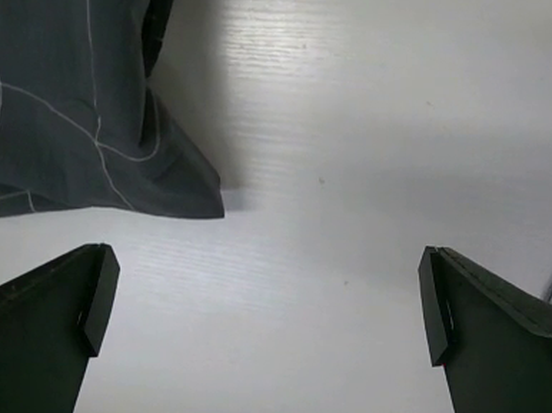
Q: distance from the surface at [392, 343] to the surface at [428, 222]? Report lengths in cm. Leave out the unit.
A: 7.8
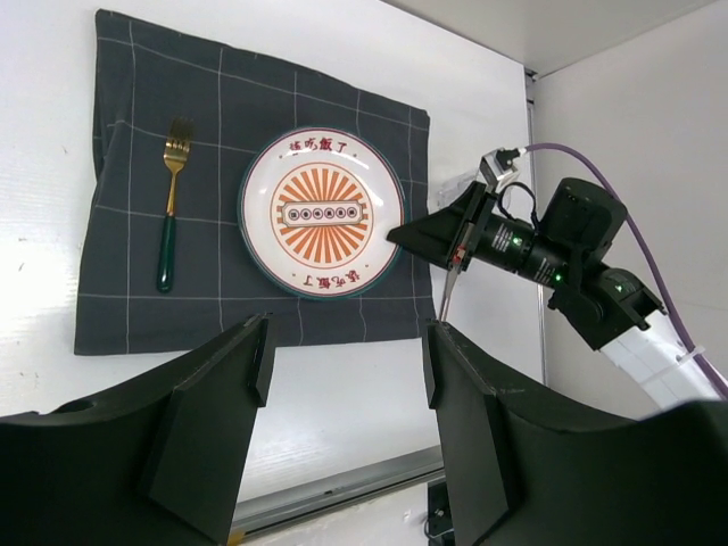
Q: distance from the surface at [647, 298] to the surface at [59, 263]? Report lengths in cm. Leave out the unit.
A: 58.5
